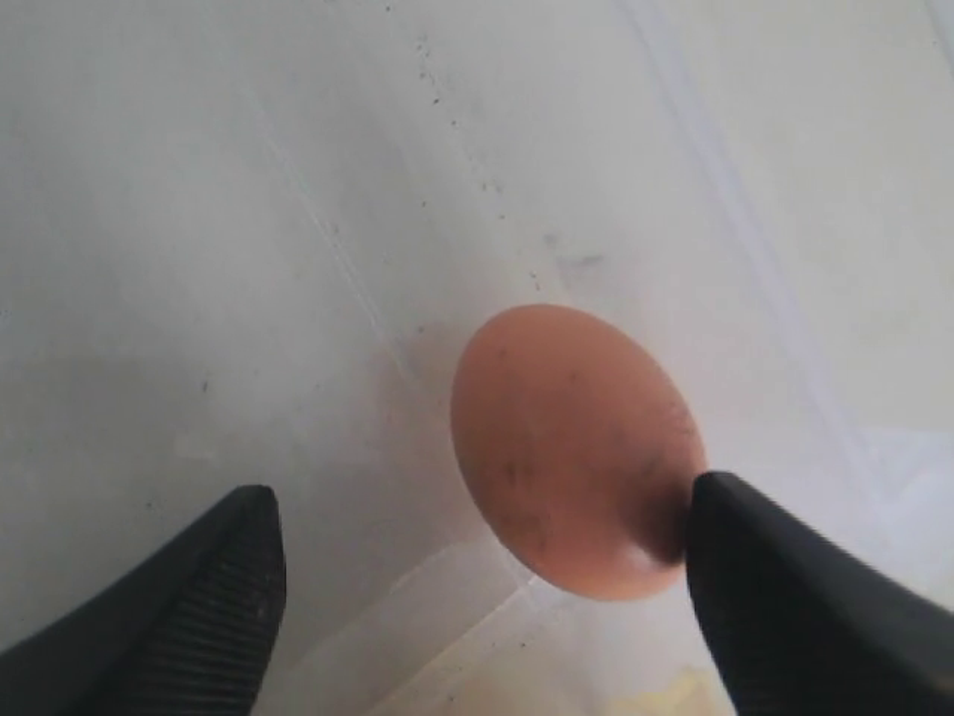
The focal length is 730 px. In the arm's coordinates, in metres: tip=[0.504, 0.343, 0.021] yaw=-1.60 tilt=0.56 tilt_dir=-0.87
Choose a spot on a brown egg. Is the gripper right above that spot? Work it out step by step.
Brown egg: pixel (577, 443)
Going straight down, the gripper lands at: (395, 487)
Gap right in the picture ≈ 0.014 m
Gap up in the picture ≈ 0.015 m
Picture right, in the arm's axes = (cos(yaw), sin(yaw)) = (cos(-1.60), sin(-1.60)) = (-0.029, -1.000)
Picture up, in the arm's axes = (-sin(yaw), cos(yaw)) = (1.000, -0.029)
Move = gap right × picture right + gap up × picture up = 0.014 × (-0.029, -1.000) + 0.015 × (1.000, -0.029) = (0.015, -0.014) m
New position = tip + move = (0.504, 0.343) + (0.015, -0.014) = (0.519, 0.329) m
Length of the move = √(0.015² + (-0.014)²) = 0.021 m
Lined up (within 0.02 m)? 0.021 ≥ 0.02, so no
